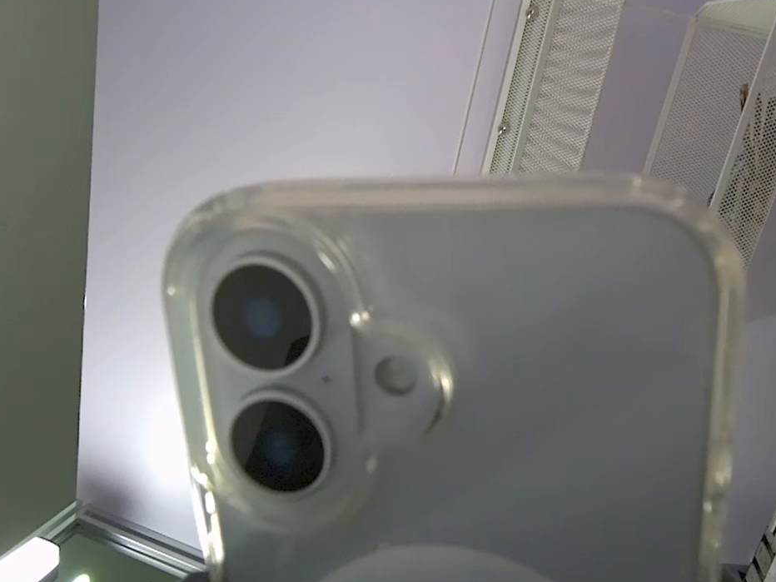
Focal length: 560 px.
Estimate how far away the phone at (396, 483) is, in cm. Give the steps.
Real size ≈ 7.9 cm
Endpoints: (198, 483), (727, 483)
Size in the image = 727 − 198 = 529 px
Distance from the camera = focal length × real size ÷ size in the image = 560 × 7.9 ÷ 529 = 8.4 cm
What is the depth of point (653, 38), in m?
0.596
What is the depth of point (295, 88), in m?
0.690
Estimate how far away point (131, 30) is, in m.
0.719
